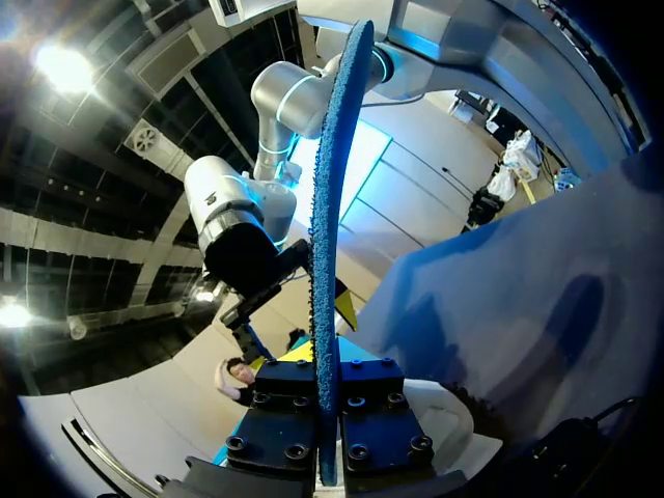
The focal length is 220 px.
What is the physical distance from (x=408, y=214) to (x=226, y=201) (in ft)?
7.04

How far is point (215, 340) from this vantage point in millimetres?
2358

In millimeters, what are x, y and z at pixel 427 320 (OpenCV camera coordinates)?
(190, 128, 383)

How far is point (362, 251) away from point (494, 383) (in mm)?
2089

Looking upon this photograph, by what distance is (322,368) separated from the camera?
0.07m

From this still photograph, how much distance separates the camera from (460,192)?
207.4 centimetres

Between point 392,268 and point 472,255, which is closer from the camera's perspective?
point 472,255

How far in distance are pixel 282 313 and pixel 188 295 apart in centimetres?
501.8

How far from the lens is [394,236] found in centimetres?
217.0

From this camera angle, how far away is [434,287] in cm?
45.2

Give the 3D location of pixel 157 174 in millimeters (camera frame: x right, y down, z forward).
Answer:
(-3608, -1656, 3298)

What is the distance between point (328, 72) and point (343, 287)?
0.43 metres

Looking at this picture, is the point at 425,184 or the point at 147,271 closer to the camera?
the point at 425,184

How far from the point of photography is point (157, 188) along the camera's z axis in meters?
3.45

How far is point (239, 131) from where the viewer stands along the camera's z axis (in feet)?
13.95

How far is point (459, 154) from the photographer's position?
2038mm

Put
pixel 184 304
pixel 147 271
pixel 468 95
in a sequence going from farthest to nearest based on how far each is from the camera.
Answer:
pixel 184 304, pixel 147 271, pixel 468 95

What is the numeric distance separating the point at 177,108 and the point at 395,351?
496.7 cm

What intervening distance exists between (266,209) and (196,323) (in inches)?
268.86

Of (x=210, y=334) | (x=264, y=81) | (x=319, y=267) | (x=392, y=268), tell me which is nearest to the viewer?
(x=319, y=267)

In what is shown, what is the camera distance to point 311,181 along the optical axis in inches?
69.56

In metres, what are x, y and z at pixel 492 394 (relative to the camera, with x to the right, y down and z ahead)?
(0.160, 0.139, 0.137)

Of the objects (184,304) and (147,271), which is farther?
(184,304)
